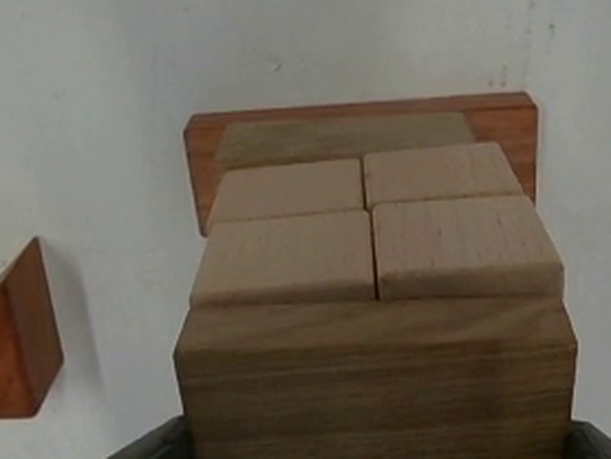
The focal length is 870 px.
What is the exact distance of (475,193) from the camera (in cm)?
16.4

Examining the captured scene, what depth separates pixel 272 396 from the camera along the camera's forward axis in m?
0.132

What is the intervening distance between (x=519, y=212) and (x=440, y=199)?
1.7 centimetres

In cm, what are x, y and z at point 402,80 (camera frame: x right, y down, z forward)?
(2.6, -3.8, 23.0)

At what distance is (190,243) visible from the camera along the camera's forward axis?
25.2 centimetres

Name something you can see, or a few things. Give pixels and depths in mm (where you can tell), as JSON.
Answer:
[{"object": "reddish base bar", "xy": [508, 129]}, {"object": "dark brown block", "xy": [378, 396], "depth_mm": 130}]

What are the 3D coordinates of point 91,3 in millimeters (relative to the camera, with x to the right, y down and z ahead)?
(-51, -54, 227)

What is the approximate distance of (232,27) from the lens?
0.227 metres

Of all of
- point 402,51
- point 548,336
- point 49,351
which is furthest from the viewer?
point 49,351

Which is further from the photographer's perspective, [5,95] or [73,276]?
[73,276]

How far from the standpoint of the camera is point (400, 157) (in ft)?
0.612

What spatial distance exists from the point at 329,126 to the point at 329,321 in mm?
89

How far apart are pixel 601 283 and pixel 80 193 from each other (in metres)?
0.151

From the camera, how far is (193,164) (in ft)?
0.751

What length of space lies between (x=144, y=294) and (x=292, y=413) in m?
0.135

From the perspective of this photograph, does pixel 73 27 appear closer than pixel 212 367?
No

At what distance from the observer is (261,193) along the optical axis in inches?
7.01

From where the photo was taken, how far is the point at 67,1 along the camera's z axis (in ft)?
0.744
